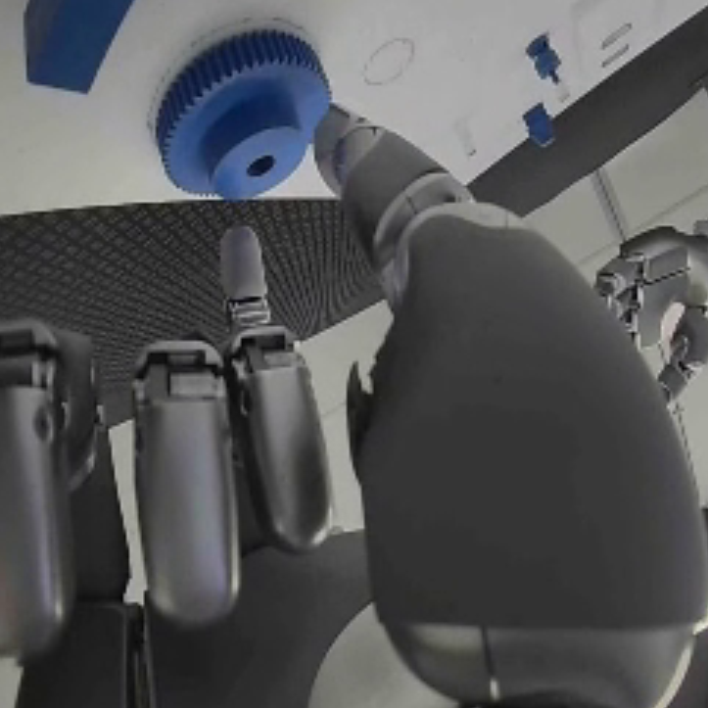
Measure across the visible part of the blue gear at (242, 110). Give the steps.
Actual size ≈ 4.7 cm
Edges: (242, 33), (242, 198)
Apparent size = 198 - 33 = 165 px
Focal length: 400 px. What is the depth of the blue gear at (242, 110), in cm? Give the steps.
Distance from the camera = focal length * actual size / apparent size = 400 * 4.7 / 165 = 11.4 cm
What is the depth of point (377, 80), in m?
0.158
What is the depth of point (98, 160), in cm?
11.1
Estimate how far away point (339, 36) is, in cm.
12.3
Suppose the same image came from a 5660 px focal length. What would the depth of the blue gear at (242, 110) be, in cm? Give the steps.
Distance from the camera = focal length * actual size / apparent size = 5660 * 4.7 / 165 = 161.2 cm
